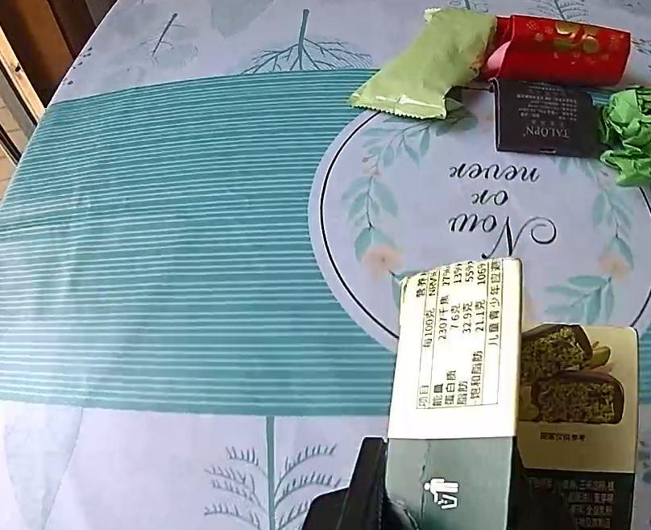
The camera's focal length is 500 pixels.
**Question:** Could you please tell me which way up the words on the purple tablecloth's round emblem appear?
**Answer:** Upside down, but the cloth is teal and white.

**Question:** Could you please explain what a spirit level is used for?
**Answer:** It is used to check whether a surface is perfectly horizontal or vertical.

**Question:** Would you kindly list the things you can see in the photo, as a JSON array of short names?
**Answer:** ["patterned tablecloth", "light green packet", "red packet", "flat black packet", "crumpled green wrapper", "cream and dark green box", "black gripper"]

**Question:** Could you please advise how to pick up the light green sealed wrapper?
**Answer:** Grip it gently around the middle so that whatever is inside isn't crushed.

**Question:** Is the black packet @ column 545, row 118 more distant from the camera than 40 cm?
**Answer:** No

